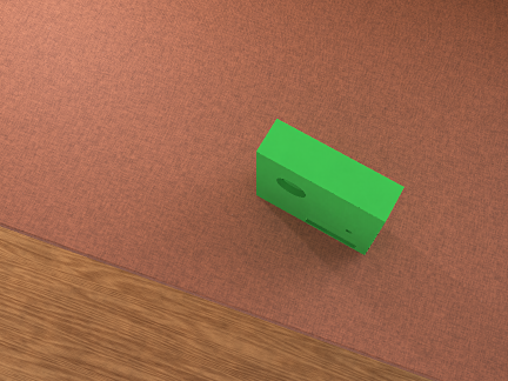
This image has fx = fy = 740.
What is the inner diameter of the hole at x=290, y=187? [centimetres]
5.0 cm.
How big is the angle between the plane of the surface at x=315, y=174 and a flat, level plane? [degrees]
1°.
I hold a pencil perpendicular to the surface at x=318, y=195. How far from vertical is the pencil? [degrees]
90°.
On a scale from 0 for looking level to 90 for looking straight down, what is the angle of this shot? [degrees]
72°.
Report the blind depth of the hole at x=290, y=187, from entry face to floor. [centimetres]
1.1 cm.
